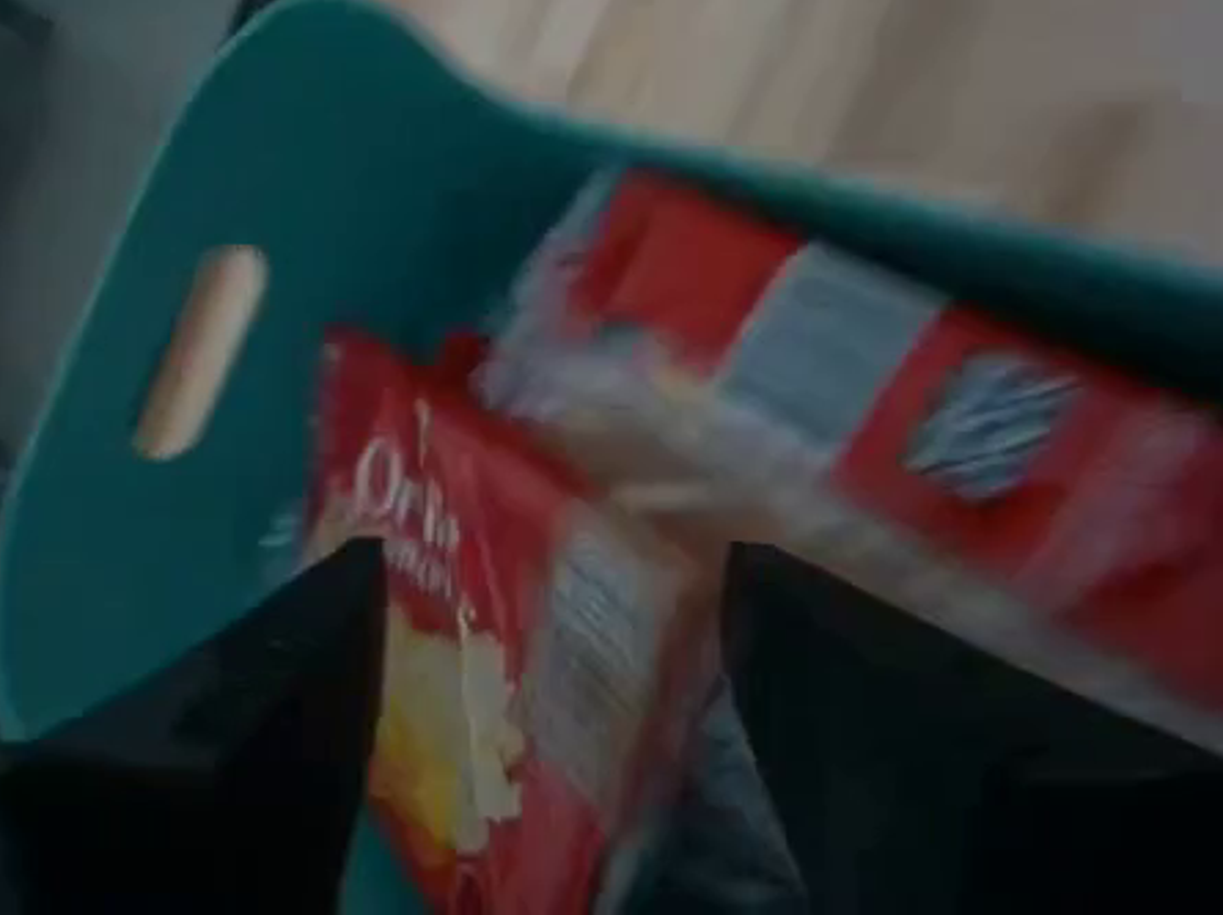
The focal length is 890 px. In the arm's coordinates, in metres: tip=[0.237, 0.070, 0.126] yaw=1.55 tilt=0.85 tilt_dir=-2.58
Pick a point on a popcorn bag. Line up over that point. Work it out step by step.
Popcorn bag: at (548, 603)
Where the gripper would land: (679, 616)
Offset right in the picture ≈ -0.024 m
Offset up in the picture ≈ 0.004 m
Picture right, in the arm's axes = (cos(yaw), sin(yaw)) = (cos(1.55), sin(1.55)) = (0.021, 1.000)
Picture up, in the arm's axes = (-sin(yaw), cos(yaw)) = (-1.000, 0.021)
Move = offset right × picture right + offset up × picture up = -0.024 × (0.021, 1.000) + 0.004 × (-1.000, 0.021) = (-0.005, -0.024) m
Target = tip + move = (0.237, 0.070) + (-0.005, -0.024) = (0.232, 0.046) m
Distance to move = √((-0.005)² + (-0.024)²) = 0.025 m
Lined up before moving (within 0.02 m)? 0.025 ≥ 0.02, so no
